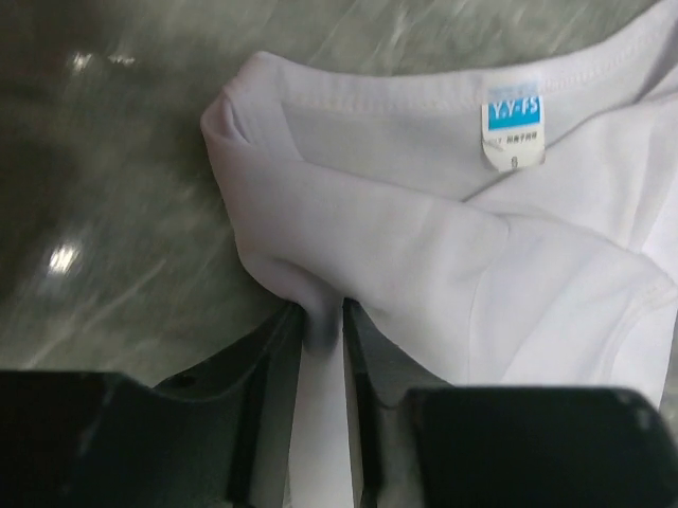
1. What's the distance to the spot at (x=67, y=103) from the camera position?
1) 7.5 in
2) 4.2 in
2
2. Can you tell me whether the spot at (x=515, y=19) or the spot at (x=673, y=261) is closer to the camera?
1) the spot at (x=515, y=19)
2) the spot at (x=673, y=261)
1
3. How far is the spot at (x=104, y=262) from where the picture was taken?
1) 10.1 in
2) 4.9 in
2
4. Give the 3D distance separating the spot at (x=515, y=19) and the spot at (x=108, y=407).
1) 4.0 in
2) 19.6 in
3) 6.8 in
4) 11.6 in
3
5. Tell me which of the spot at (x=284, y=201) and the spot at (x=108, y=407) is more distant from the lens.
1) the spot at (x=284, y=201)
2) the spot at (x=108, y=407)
1
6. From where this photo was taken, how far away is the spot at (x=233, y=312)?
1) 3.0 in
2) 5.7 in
2
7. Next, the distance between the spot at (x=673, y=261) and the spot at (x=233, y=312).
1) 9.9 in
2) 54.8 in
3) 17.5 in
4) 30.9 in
1
